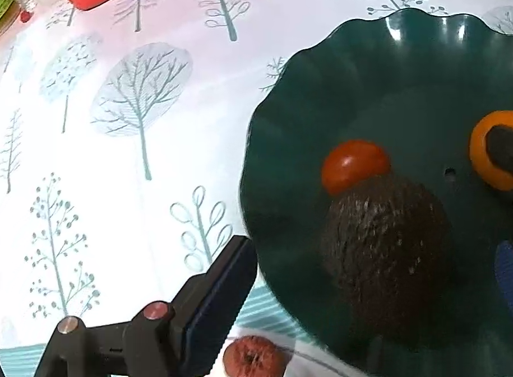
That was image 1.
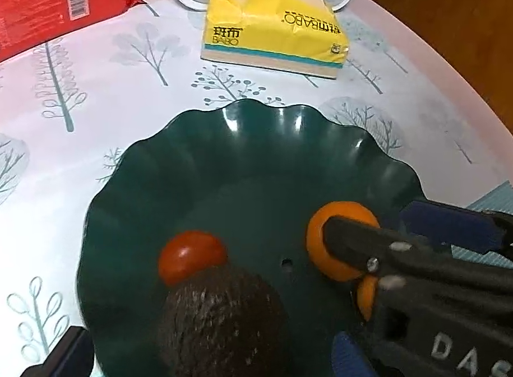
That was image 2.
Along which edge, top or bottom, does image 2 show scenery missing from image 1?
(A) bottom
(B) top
(B)

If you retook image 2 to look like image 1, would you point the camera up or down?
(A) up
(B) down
(B)

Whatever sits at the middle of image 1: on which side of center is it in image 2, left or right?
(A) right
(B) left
(B)

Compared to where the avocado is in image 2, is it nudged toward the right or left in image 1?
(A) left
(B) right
(B)

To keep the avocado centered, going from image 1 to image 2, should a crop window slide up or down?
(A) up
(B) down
(B)

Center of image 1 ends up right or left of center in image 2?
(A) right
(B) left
(B)

